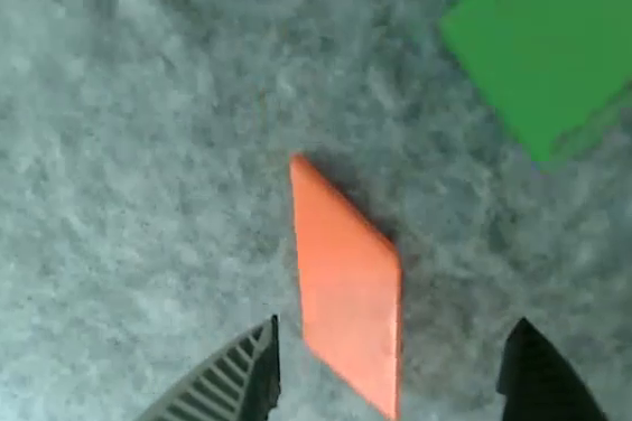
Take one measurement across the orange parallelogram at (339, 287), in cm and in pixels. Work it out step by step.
Physical size ≈ 2.9 cm
Opposite edges: (299, 291), (402, 282)
Apparent size = √((402 - 299)² + (291 - 282)²) = 103 px
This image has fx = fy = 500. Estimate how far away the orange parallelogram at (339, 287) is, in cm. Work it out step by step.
Depth = focal length × physical size / apparent size = 500 × 2.9 / 103 = 14.1 cm
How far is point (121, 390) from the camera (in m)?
0.153
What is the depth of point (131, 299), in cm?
14.2
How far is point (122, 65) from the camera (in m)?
0.118
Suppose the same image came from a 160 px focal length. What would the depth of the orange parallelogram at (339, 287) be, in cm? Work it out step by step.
Depth = focal length × physical size / apparent size = 160 × 2.9 / 103 = 4.5 cm
